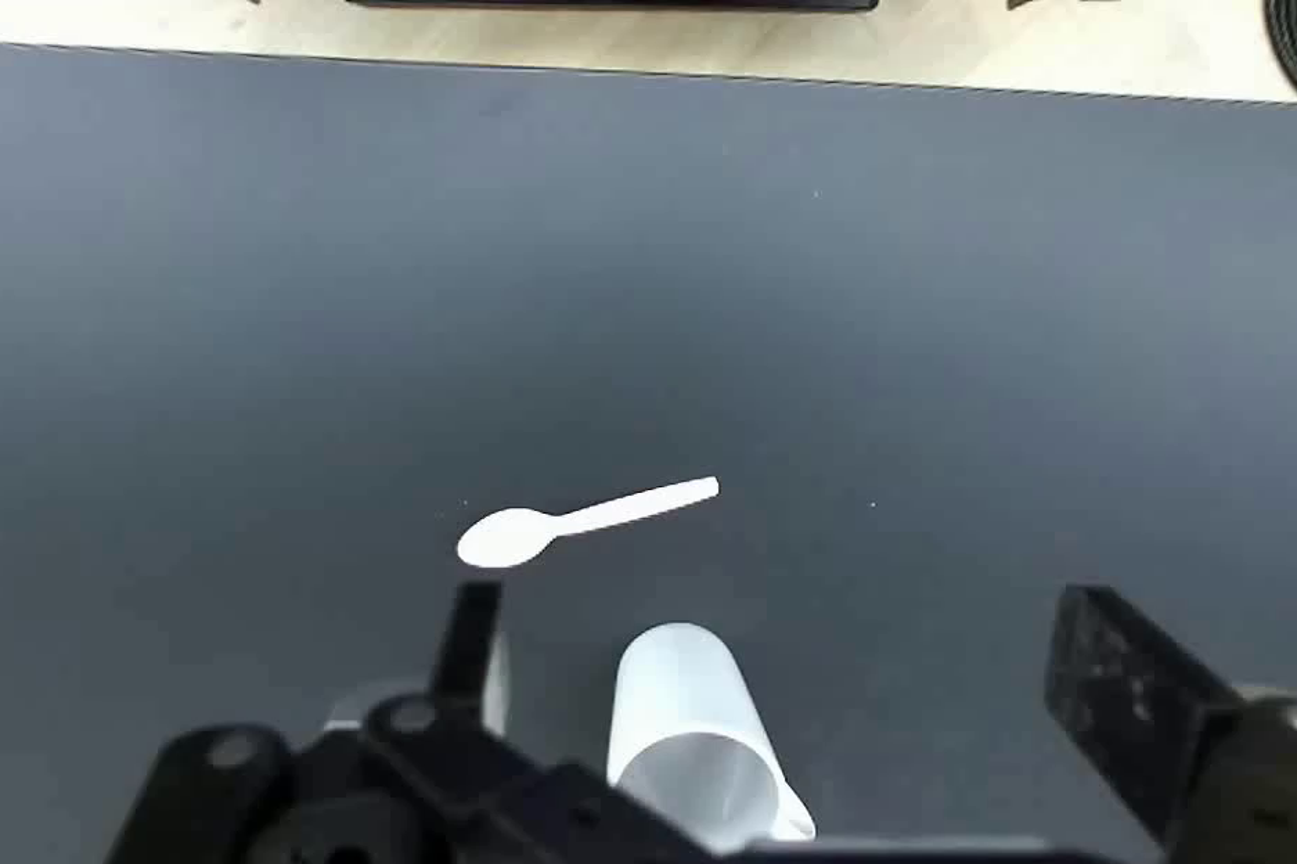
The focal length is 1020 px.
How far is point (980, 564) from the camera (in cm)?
57.3
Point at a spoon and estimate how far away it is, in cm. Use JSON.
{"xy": [584, 519], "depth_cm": 56.5}
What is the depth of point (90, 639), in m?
0.59
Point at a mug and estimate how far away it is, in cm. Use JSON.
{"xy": [680, 701], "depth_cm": 48.8}
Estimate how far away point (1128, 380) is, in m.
0.54
